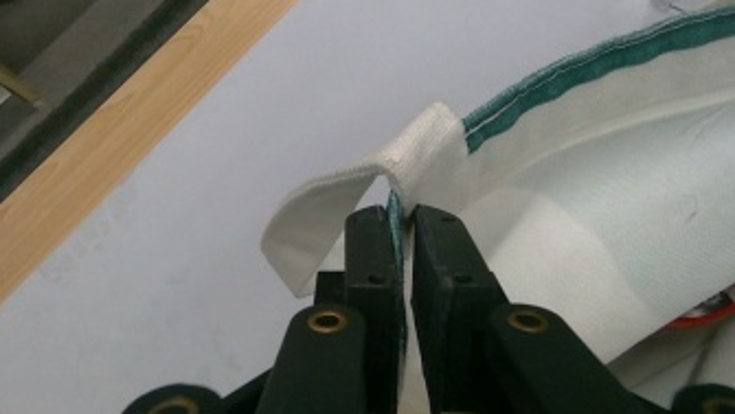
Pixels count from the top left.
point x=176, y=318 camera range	29.0 centimetres.
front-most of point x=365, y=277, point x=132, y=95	Point x=365, y=277.
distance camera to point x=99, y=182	36.1 centimetres.
